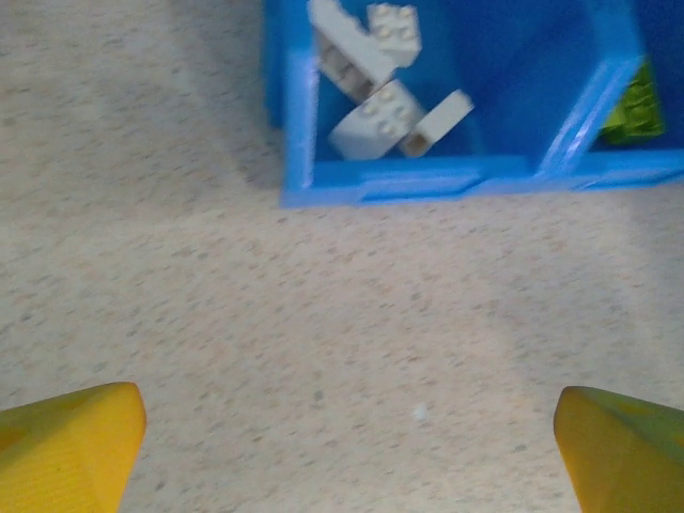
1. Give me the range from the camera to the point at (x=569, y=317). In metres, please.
0.288m
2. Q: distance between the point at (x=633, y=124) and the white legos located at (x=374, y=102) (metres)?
0.197m
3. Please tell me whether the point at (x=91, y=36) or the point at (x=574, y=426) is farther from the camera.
the point at (x=91, y=36)
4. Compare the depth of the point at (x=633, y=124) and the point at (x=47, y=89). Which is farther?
the point at (x=633, y=124)
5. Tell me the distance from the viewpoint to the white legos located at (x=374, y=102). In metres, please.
0.255m
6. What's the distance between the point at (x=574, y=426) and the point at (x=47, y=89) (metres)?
0.297m
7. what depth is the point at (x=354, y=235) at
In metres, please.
0.264m
